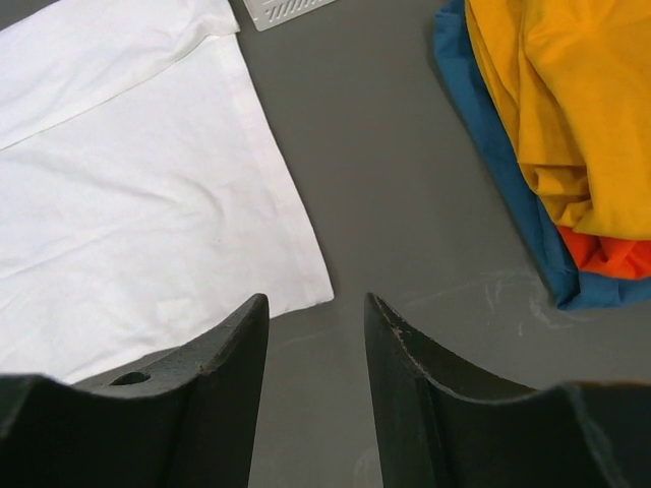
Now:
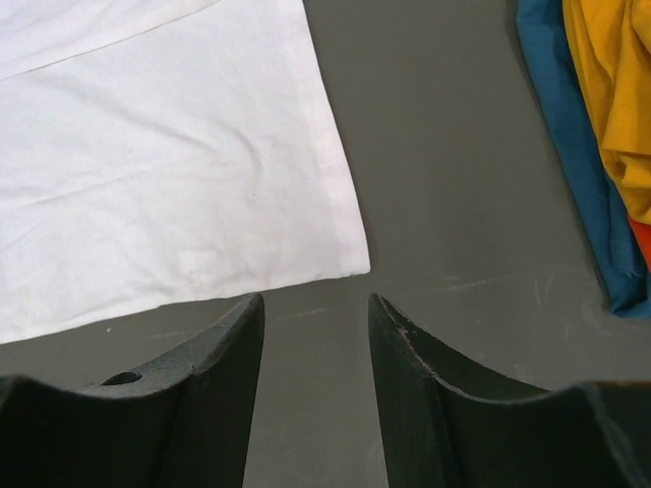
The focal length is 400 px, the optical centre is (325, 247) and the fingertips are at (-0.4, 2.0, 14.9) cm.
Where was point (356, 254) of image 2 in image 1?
[319, 284]
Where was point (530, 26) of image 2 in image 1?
[447, 60]
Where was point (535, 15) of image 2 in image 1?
[450, 50]
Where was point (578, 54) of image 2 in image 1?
[489, 82]
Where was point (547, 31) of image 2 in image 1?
[462, 62]
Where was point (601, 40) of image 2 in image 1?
[504, 69]
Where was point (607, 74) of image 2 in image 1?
[513, 99]
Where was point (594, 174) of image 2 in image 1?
[522, 184]
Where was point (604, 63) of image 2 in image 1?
[509, 89]
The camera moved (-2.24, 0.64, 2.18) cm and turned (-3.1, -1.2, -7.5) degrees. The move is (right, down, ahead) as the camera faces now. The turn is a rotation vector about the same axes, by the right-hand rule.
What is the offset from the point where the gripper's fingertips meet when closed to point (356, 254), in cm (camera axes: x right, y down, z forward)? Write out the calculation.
Same point in image 1: (319, 284)
Lens distortion: small
Corrected for the turn = (319, 284) rotated by (3.1, 1.2, 7.5) degrees = (324, 262)
Shift in x = 324 − 356 = -32 px
Pixels from centre = 324 − 325 = -1 px
Depth = (focal length × move right − pixels from centre × move ahead) ÷ shift = (400 × (-2.24) − (-1) × 2.18) ÷ (-32) = (-896 − (-2.18)) ÷ (-32) = -893.82 ÷ (-32) = 27.9 cm
Right of the camera = (x − centre x) × depth ÷ focal length = (356 − 325) × 27.9 ÷ 400 = 2.2 cm
Down from the camera = (y − centre y) × depth ÷ focal length = (254 − 247) × 27.9 ÷ 400 = 0.5 cm
Offset = (right, down, depth) − fingertips = (2.2, 0.5, 27.9) − (-0.4, 2.0, 14.9) = (2.6, -1.5, 13.0) cm
Would closing now pinch that exact spot? no
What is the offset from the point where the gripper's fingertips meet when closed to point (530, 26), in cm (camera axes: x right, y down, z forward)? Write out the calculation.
Same point in image 1: (447, 60)
Lens distortion: small
Corrected for the turn = (447, 60) rotated by (3.1, 1.2, 7.5) degrees = (485, 50)
Shift in x = 485 − 530 = -45 px
Pixels from centre = 485 − 325 = 160 px
Depth = (focal length × move right − pixels from centre × move ahead) ÷ shift = (400 × (-2.24) − 160 × 2.18) ÷ (-45) = (-896 − 348.8) ÷ (-45) = -1244.8 ÷ (-45) = 27.7 cm
Right of the camera ≈ 14.5 cm
Down from the camera ≈ -15.6 cm
Offset = (right, down, depth) − fingertips = (14.5, -15.6, 27.7) − (-0.4, 2.0, 14.9) = (14.9, -17.6, 12.8) cm
Would closing now pinch that exact spot? no
